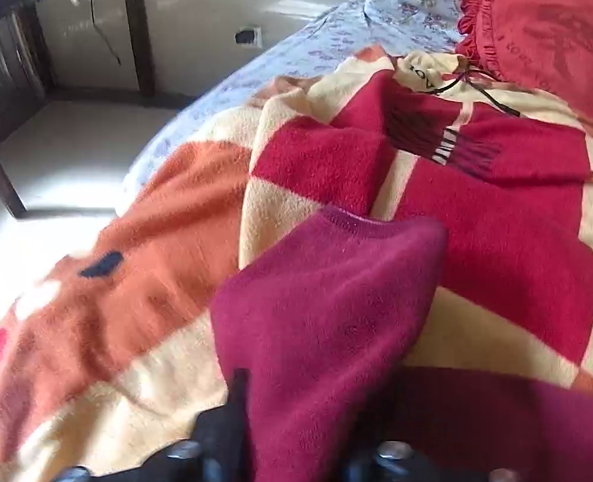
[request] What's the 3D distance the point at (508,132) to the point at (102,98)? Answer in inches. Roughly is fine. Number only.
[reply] 71
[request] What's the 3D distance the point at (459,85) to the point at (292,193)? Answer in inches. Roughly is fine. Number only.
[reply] 12
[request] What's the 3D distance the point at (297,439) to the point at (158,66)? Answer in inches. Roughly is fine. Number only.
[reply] 65
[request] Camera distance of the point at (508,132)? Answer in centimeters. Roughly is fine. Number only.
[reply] 27
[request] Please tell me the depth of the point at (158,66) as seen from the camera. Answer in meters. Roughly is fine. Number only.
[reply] 1.38
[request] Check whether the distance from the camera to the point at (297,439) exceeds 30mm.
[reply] yes
